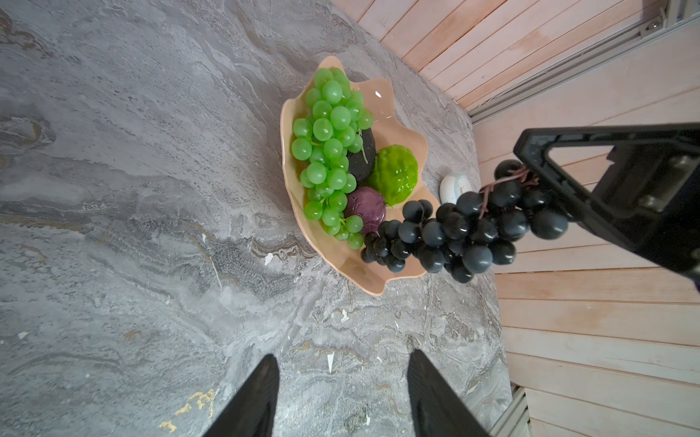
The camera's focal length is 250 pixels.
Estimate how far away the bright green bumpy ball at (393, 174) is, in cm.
31.7
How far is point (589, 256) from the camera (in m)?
0.575
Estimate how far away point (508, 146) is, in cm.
70.0
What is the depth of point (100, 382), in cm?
16.4
